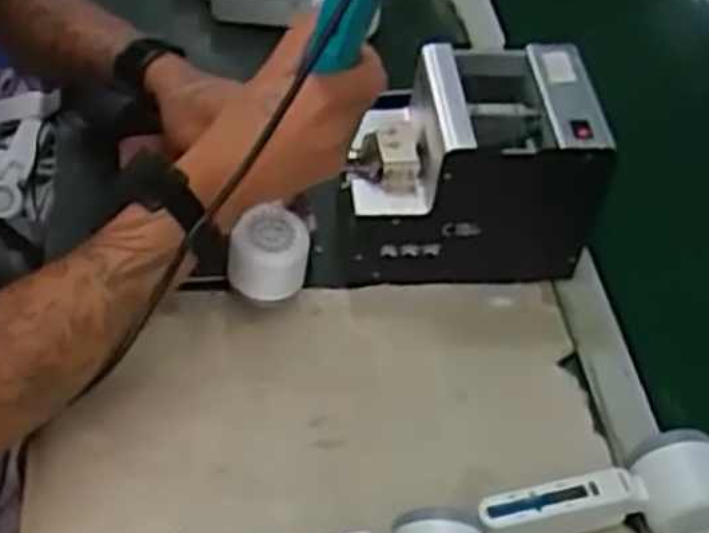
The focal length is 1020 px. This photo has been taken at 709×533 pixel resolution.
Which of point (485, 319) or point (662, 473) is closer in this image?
point (662, 473)

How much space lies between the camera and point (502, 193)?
73.5 centimetres

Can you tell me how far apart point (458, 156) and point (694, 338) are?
27.0 centimetres

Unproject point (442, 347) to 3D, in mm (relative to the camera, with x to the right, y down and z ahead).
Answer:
(66, 61, 774)

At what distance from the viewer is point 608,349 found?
77.3cm

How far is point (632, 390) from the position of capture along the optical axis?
752mm

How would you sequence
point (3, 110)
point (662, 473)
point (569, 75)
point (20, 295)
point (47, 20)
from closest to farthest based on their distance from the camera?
1. point (20, 295)
2. point (662, 473)
3. point (569, 75)
4. point (47, 20)
5. point (3, 110)

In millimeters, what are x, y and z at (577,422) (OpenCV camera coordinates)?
(156, 110, 734)

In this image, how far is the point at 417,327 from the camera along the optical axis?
2.569ft

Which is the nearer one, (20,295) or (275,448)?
(20,295)

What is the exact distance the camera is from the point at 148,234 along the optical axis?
630mm

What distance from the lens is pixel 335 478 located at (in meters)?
0.69

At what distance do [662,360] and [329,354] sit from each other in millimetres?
274

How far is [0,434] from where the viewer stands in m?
0.59

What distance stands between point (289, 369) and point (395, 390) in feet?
0.26

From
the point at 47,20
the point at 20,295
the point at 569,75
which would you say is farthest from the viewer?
the point at 47,20

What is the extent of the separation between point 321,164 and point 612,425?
0.916 feet

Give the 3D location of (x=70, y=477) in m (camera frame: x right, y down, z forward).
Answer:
(-0.186, 0.139, 0.658)

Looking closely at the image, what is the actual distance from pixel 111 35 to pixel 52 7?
7.4 cm

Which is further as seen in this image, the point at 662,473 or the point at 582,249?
the point at 582,249

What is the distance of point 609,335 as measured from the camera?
0.78 metres

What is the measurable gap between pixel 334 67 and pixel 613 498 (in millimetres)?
322

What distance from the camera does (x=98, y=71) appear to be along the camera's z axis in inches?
33.16
